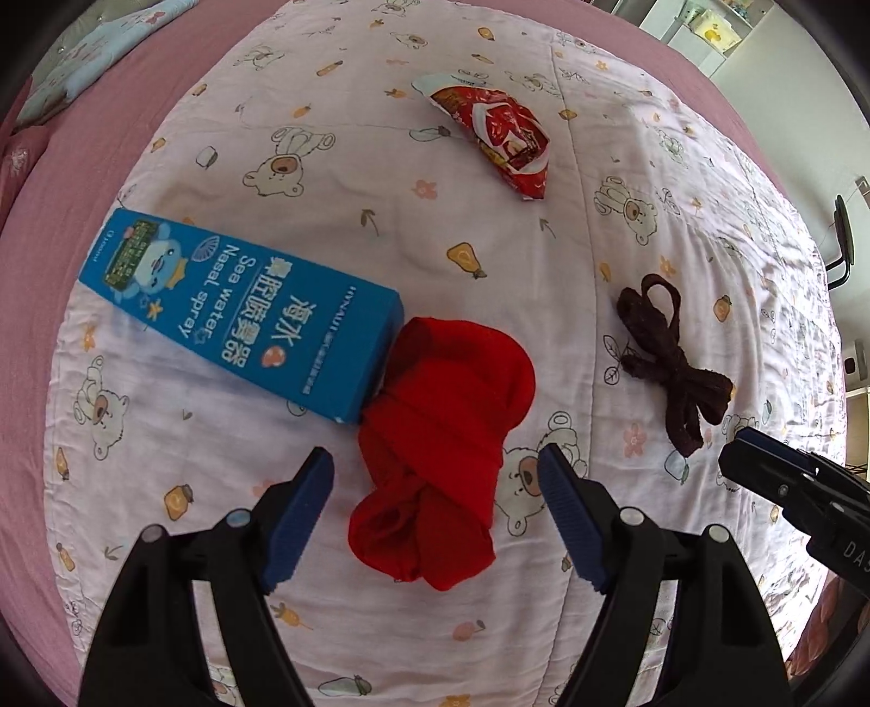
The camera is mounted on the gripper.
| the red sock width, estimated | 49 millimeters |
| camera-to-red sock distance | 101 millimeters |
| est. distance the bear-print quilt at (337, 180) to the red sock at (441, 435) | 146 millimeters |
